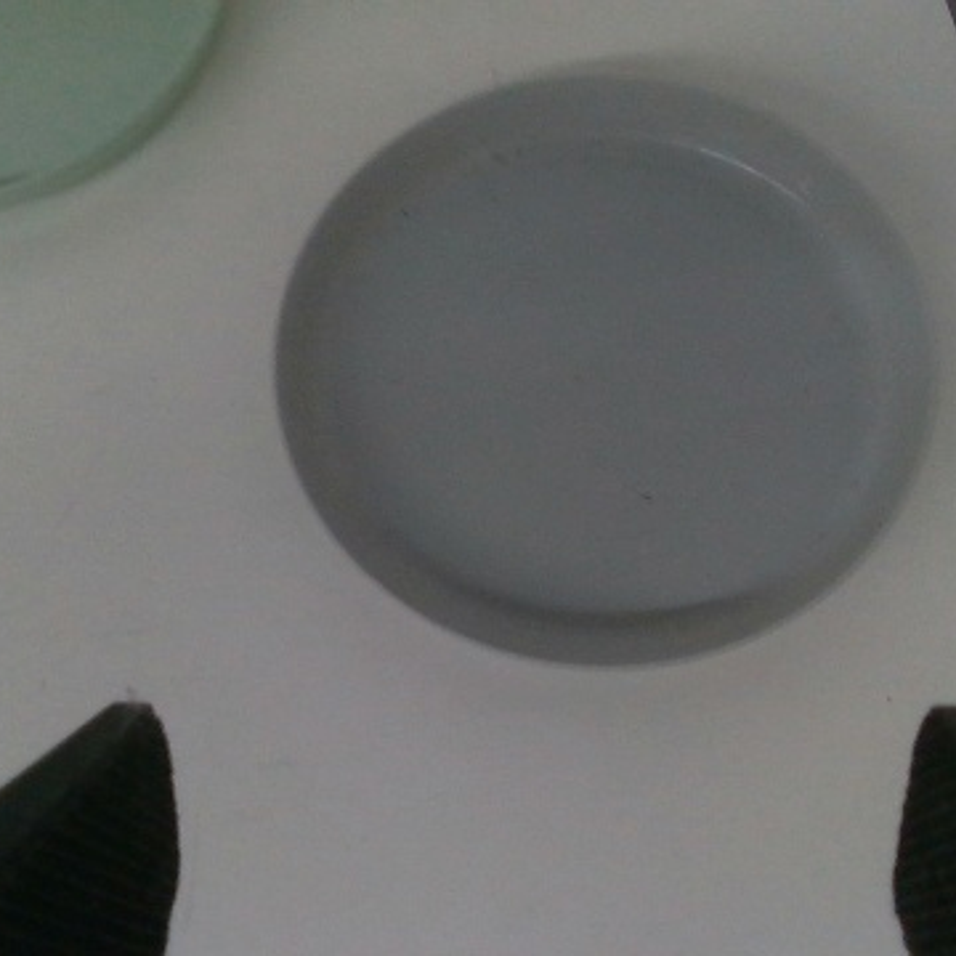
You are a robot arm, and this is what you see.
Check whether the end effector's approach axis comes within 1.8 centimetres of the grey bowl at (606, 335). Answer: Nope.
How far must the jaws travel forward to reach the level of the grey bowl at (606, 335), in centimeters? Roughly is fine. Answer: 26 centimetres.
